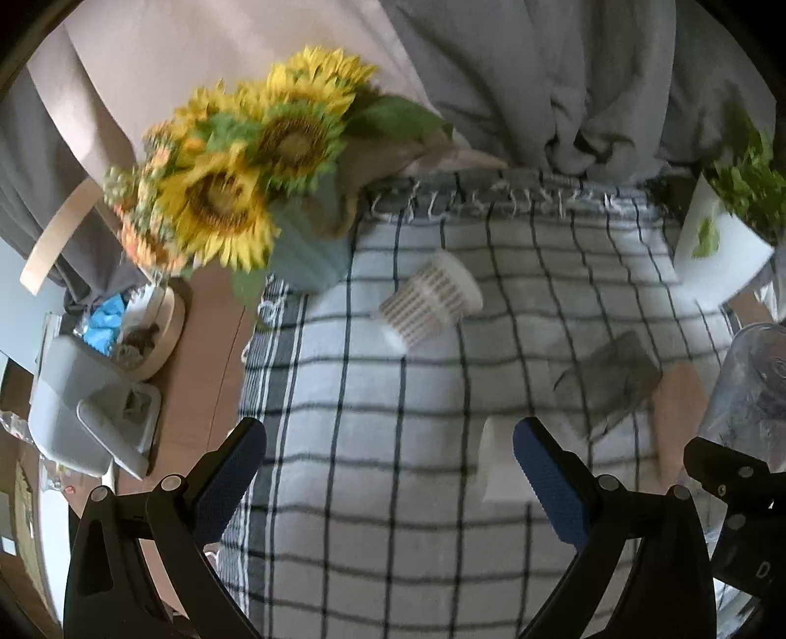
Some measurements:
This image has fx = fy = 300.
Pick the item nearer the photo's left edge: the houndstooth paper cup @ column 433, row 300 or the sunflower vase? the sunflower vase
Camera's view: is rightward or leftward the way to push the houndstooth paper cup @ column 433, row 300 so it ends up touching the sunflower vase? leftward
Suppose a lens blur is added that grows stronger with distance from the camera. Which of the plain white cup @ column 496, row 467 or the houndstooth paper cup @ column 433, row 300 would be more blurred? the houndstooth paper cup
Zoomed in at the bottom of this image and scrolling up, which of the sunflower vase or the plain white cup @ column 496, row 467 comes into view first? the plain white cup
